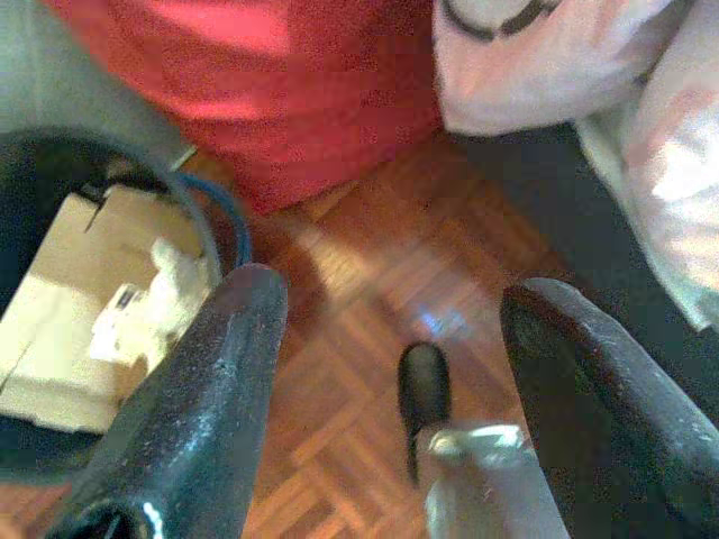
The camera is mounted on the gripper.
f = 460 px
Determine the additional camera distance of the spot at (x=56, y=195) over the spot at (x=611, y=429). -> Around 385 mm
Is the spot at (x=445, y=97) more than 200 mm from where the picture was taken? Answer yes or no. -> Yes
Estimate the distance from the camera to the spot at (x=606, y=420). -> Around 64 mm
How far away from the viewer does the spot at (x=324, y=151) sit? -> Around 514 mm
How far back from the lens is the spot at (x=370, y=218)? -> Around 652 mm
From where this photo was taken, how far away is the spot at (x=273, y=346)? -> Around 84 mm
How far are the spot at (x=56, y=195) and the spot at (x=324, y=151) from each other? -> Around 273 mm
